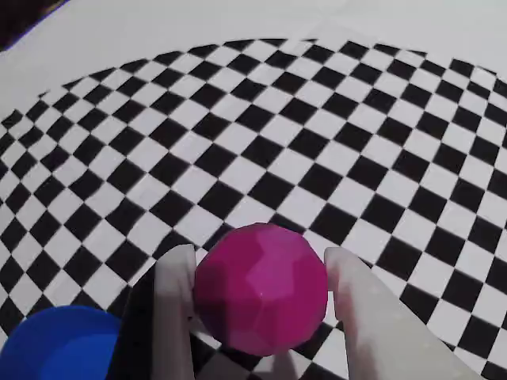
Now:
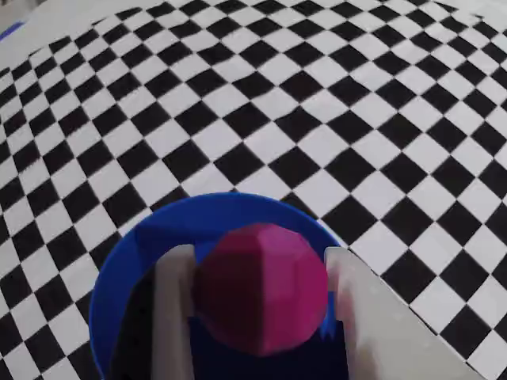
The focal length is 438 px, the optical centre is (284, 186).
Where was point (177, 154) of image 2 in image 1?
[37, 265]
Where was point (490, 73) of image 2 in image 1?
[322, 103]
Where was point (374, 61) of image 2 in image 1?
[194, 129]
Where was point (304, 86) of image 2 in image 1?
[129, 175]
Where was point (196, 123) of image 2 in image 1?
[46, 232]
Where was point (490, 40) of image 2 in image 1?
[324, 64]
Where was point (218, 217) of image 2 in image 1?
[64, 324]
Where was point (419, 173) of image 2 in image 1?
hidden
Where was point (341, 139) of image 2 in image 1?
[165, 223]
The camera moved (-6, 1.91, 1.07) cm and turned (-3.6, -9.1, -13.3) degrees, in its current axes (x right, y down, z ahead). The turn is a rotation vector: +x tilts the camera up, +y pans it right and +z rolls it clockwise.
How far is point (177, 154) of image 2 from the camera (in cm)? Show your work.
Same point in image 1: (37, 265)
Lens distortion: too large to triangulate
Depth by eye ≈ 23.0 cm
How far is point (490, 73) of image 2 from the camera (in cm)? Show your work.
Same point in image 1: (322, 103)
Lens distortion: too large to triangulate
Depth by eye ≈ 26.1 cm
